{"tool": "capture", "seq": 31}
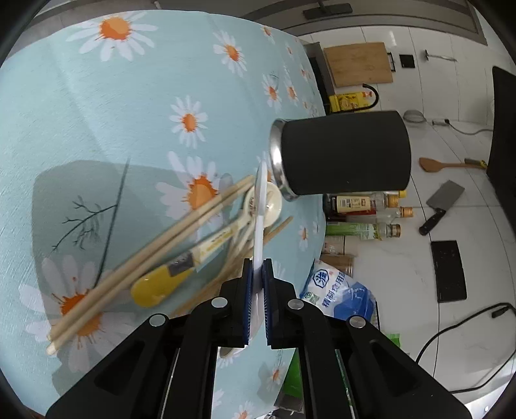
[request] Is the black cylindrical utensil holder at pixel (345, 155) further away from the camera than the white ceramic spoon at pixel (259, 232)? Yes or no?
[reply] yes
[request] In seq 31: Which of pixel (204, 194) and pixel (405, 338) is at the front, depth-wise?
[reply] pixel (204, 194)
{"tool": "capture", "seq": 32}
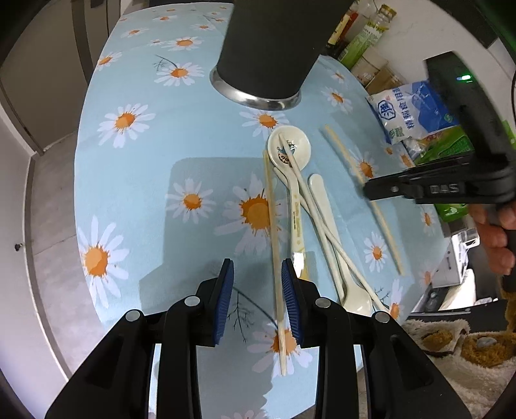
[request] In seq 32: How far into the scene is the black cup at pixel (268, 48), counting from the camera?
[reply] 0.133 m
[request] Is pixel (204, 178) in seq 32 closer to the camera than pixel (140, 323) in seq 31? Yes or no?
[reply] no
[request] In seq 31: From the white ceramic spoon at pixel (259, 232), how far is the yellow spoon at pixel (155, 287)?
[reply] 0.069 m
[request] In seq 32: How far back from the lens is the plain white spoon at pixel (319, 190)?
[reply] 0.180 m
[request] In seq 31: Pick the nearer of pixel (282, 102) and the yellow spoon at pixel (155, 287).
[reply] the yellow spoon at pixel (155, 287)
